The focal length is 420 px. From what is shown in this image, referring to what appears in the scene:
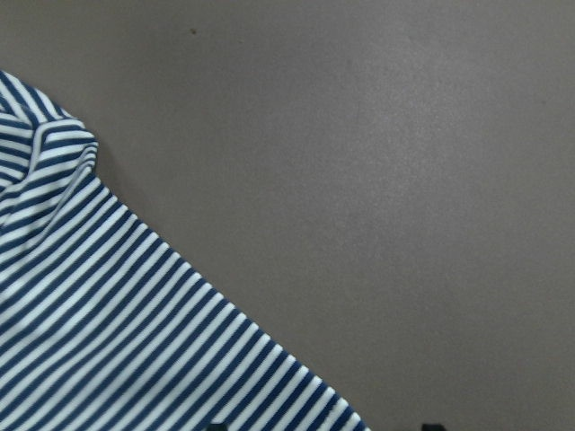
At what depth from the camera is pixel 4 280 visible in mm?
158

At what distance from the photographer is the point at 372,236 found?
7.02 inches

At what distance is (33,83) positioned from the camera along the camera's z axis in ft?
0.633

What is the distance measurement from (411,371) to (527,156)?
11.0 centimetres

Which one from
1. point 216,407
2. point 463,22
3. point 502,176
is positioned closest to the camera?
point 216,407

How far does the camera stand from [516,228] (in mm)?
180

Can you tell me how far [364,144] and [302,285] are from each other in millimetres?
70

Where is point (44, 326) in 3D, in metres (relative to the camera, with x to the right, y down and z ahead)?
(-0.094, 0.043, 0.159)

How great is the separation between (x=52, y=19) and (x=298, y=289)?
0.579ft

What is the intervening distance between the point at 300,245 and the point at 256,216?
2.3cm

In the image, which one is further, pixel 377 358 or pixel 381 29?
pixel 381 29

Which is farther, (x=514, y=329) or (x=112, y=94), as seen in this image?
(x=112, y=94)

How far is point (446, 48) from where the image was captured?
0.665 feet

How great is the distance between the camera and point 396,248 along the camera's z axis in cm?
17.7

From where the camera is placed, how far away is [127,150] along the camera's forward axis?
0.186 metres

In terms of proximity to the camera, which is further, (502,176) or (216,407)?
(502,176)

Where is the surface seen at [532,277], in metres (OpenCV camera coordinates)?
(0.103, 0.027, 0.175)

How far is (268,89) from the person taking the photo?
195 mm

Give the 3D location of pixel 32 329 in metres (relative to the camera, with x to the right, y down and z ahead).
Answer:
(-0.098, 0.044, 0.158)

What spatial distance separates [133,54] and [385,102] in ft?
0.400

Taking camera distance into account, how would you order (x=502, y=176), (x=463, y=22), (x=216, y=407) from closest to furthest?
(x=216, y=407), (x=502, y=176), (x=463, y=22)

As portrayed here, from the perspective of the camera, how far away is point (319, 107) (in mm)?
193

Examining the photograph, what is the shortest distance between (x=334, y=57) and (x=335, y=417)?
0.158m
